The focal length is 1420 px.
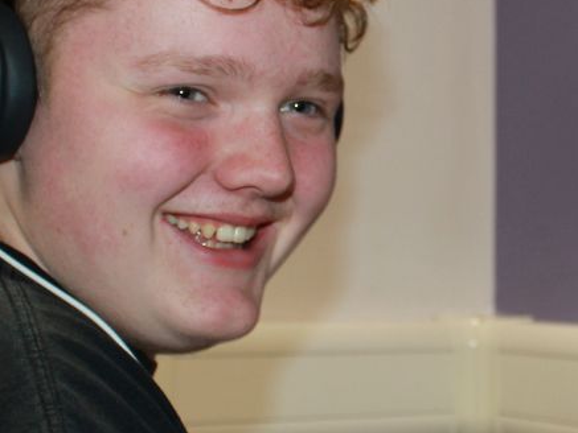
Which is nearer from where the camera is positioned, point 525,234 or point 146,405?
point 146,405

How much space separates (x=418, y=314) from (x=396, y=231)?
0.16m

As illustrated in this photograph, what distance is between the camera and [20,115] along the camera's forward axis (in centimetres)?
91

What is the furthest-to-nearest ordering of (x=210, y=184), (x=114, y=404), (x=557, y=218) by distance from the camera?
(x=557, y=218) > (x=210, y=184) > (x=114, y=404)

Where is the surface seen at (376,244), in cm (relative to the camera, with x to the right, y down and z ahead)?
(16, 5, 263)

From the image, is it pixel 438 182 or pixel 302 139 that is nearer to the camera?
pixel 302 139

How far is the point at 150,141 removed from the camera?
2.91 ft

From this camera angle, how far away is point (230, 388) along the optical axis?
7.85ft

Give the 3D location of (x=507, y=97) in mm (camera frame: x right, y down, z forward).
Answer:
(418, -230, 2703)

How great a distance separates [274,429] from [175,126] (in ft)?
5.24

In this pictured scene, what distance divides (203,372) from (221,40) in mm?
1525

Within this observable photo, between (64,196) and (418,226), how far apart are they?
181 cm

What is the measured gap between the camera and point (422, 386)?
258cm

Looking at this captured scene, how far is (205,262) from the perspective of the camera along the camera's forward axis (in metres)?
0.92

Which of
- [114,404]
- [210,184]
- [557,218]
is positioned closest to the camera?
[114,404]

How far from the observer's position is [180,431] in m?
0.80

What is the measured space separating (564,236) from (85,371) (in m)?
1.90

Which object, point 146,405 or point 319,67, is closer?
point 146,405

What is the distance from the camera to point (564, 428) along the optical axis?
7.88 feet

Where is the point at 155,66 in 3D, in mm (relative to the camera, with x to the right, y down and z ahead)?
(-81, -92, 885)

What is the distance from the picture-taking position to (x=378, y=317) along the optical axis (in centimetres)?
263

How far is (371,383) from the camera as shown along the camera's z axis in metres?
2.53

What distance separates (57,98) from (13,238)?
10 cm
